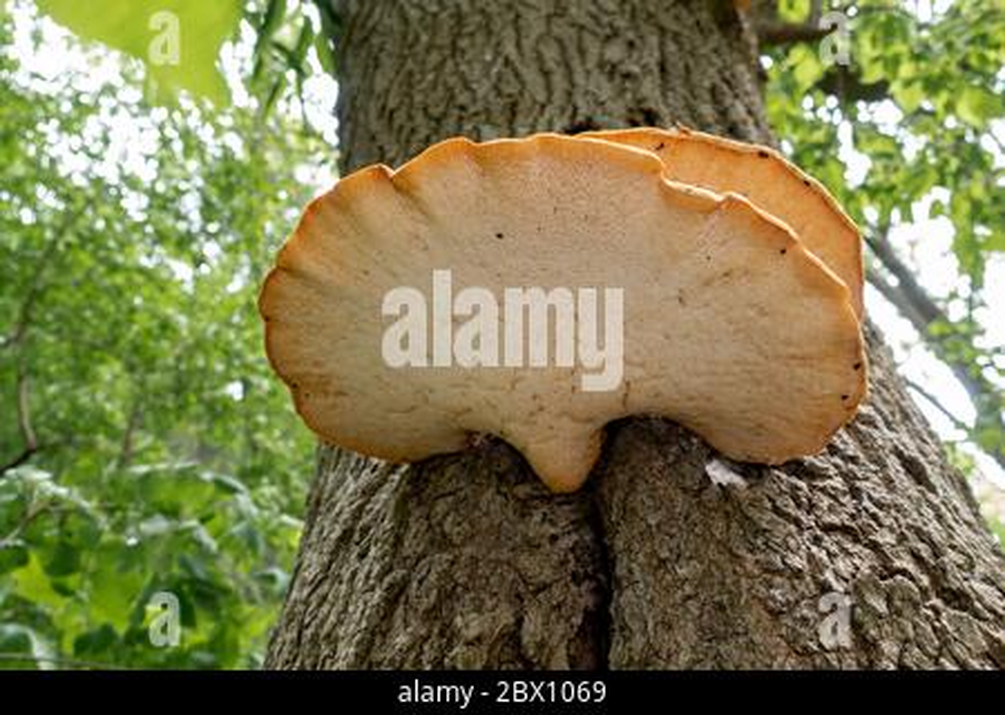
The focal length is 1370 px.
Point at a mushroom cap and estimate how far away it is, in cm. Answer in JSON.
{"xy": [550, 233], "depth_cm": 60.4}
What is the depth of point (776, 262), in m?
0.589
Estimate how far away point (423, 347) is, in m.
0.647
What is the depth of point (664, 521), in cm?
66.0
